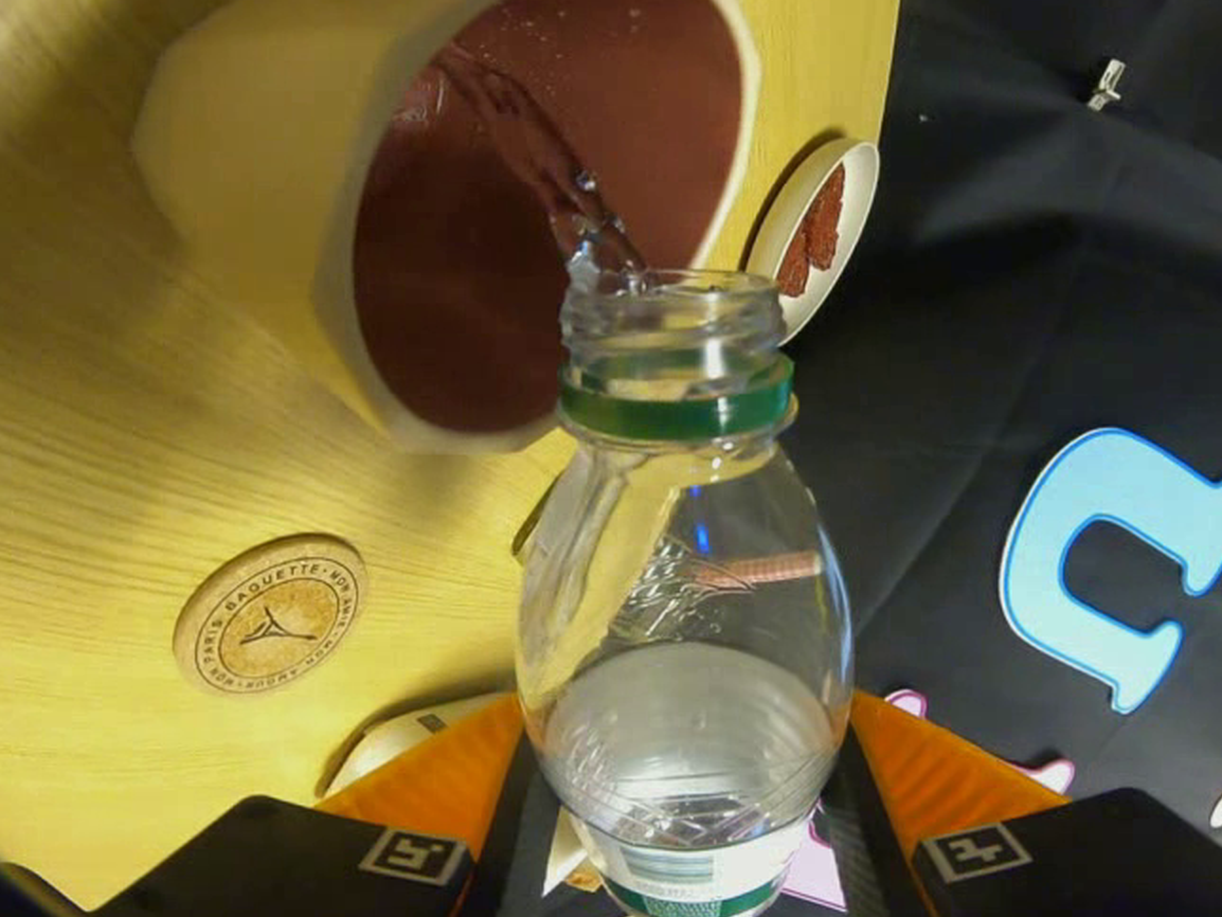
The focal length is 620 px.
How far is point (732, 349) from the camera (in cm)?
7.8
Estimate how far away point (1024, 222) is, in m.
0.688
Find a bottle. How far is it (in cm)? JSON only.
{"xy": [682, 601], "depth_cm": 8.6}
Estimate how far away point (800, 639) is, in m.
0.090
